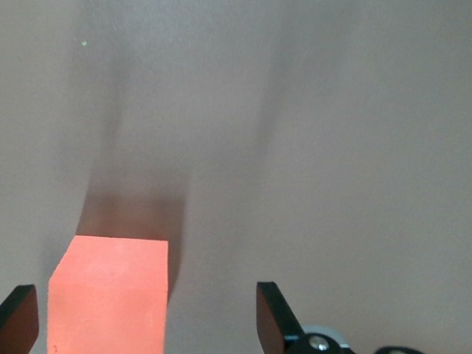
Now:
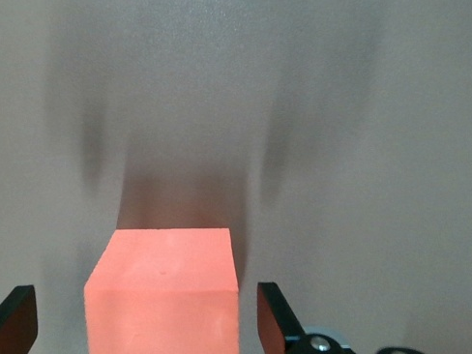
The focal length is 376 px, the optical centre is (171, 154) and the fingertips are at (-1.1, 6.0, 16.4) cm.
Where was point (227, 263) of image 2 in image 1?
[162, 268]
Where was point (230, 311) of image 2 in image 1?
[160, 306]
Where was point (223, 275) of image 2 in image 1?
[158, 277]
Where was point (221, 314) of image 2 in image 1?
[153, 308]
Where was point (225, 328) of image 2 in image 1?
[155, 319]
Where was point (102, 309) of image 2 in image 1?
[61, 299]
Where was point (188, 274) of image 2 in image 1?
[131, 275]
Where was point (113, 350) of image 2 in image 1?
[67, 332]
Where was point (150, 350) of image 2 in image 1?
[96, 333]
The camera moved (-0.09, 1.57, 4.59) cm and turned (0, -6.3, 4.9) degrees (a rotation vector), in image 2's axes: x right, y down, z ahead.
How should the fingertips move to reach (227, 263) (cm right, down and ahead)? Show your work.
Same point in image 1: (162, 268)
Lens distortion: small
Without the rotation = (162, 268) rotated by (0, 6.3, -4.9) degrees = (213, 267)
Disparity in x = 213 - 227 = -14 px
Pixels from centre = 213 - 171 = 42 px
Depth = (focal length * move right - pixels from centre * move ahead) / disparity = (376 * (-0.09) - 42 * 4.59) / (-14) = (-33.84 - 192.78) / (-14) = -226.62 / (-14) = 16.2 cm
Right of the camera = (x - centre x) * depth / focal length = (227 - 171) * 16.2 / 376 = 2.4 cm
Down from the camera = (y - centre y) * depth / focal length = (263 - 154) * 16.2 / 376 = 4.7 cm
From the fingertips = (right, down, depth) - fingertips = (2.4, 4.7, 16.2) - (-1.1, 6.0, 16.4) = (3.5, -1.3, -0.2) cm
Is that point where the fingertips would close? maybe
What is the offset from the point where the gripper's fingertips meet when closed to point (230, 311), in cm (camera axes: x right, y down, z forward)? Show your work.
Same point in image 1: (160, 306)
Lens distortion: small
Without the rotation = (160, 306) rotated by (0, 6.3, -4.9) degrees = (214, 305)
Disparity in x = 214 - 230 = -16 px
Pixels from centre = 214 - 171 = 43 px
Depth = (focal length * move right - pixels from centre * move ahead) / disparity = (376 * (-0.09) - 43 * 4.59) / (-16) = (-33.84 - 197.37) / (-16) = -231.21 / (-16) = 14.5 cm
Right of the camera = (x - centre x) * depth / focal length = (230 - 171) * 14.5 / 376 = 2.3 cm
Down from the camera = (y - centre y) * depth / focal length = (311 - 154) * 14.5 / 376 = 6.1 cm
From the fingertips = (right, down, depth) - fingertips = (2.3, 6.1, 14.5) - (-1.1, 6.0, 16.4) = (3.4, 0.1, -1.9) cm
Is that point where the fingertips would close? maybe
